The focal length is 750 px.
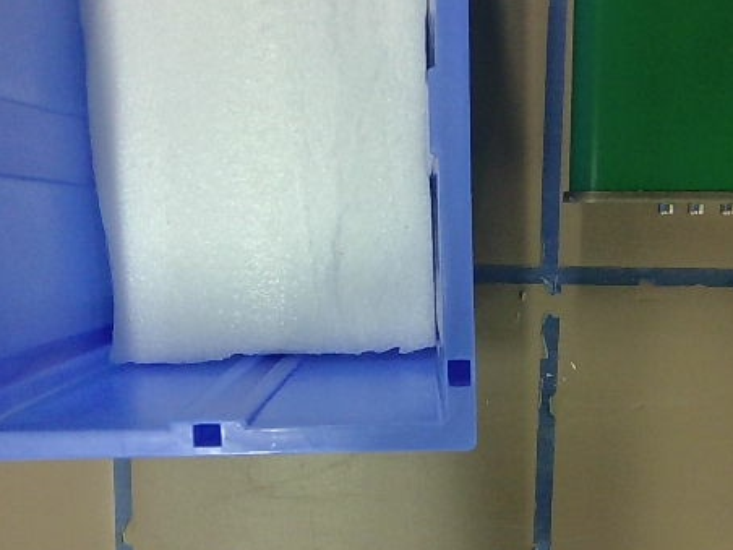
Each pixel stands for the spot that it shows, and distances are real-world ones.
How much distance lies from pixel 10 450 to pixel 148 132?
6.53 inches

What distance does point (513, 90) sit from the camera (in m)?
0.396

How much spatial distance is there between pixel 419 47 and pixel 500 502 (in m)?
0.246

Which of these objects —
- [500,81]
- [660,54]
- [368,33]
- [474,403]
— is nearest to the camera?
[474,403]

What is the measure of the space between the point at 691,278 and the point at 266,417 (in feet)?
0.800

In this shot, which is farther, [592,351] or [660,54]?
[592,351]

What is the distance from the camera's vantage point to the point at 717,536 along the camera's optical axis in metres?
0.405

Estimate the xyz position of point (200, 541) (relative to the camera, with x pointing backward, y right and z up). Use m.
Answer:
(-0.428, -0.094, -0.151)

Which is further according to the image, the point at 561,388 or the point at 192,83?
the point at 561,388

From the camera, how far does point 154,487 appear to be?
427 mm

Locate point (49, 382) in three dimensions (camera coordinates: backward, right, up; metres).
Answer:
(-0.340, -0.139, -0.047)

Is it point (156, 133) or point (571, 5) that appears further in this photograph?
point (156, 133)

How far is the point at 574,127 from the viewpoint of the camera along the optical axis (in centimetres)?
33.6

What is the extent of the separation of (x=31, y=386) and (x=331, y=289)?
14.0 centimetres

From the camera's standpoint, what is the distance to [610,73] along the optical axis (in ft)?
1.064

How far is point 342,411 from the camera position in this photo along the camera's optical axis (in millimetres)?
295

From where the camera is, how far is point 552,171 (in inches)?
15.65

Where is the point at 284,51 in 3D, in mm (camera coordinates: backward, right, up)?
(-372, -39, 108)

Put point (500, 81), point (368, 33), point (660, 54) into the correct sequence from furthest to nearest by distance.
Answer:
1. point (500, 81)
2. point (368, 33)
3. point (660, 54)

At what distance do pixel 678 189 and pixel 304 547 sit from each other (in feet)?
0.909

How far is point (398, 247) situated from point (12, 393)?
18.1cm

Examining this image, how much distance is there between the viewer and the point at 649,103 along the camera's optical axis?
0.323 m

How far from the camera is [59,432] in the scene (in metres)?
0.286
